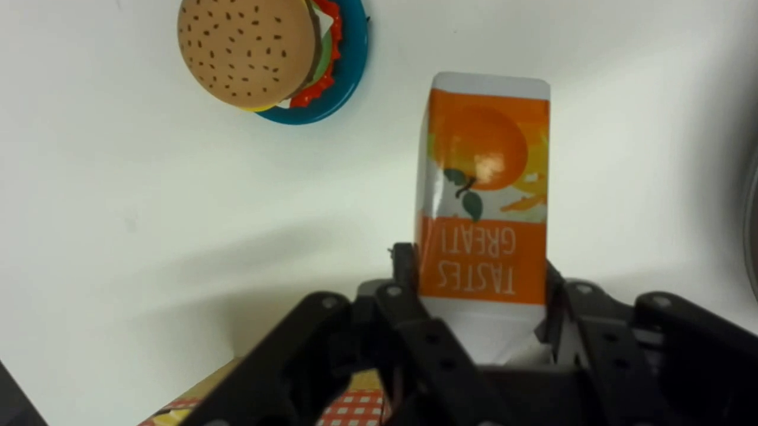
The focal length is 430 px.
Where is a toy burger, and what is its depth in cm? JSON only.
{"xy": [272, 51], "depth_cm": 19.7}
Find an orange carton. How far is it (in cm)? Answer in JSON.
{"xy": [482, 167], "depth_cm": 14.1}
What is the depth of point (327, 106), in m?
0.26
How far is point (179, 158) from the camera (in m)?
0.31
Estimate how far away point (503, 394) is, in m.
0.09
